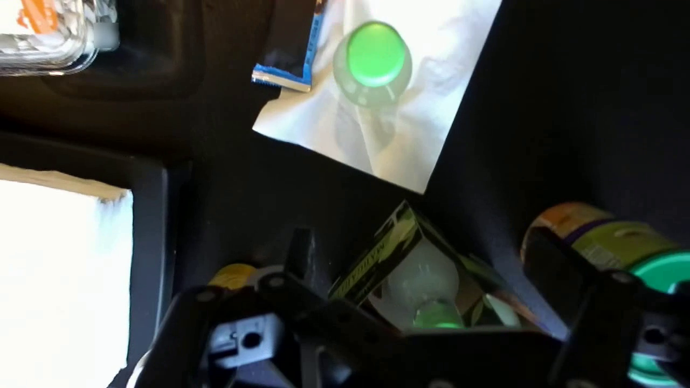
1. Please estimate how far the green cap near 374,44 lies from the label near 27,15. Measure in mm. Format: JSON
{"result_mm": 250}
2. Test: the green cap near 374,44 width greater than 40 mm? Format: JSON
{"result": false}
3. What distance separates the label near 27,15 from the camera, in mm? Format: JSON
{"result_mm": 263}
